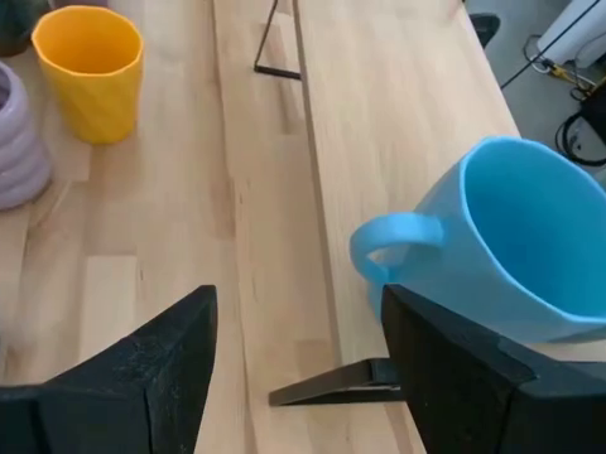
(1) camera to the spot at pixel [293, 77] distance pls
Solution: 21.2 inches.
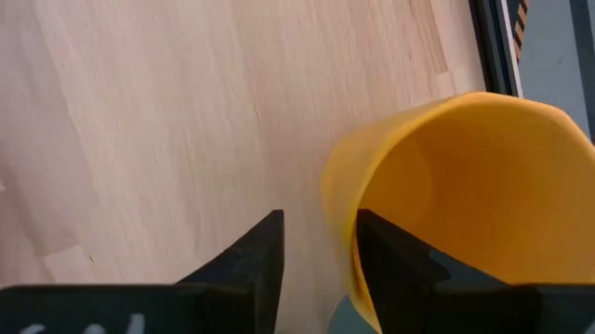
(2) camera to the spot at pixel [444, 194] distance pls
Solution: 6.4 inches.
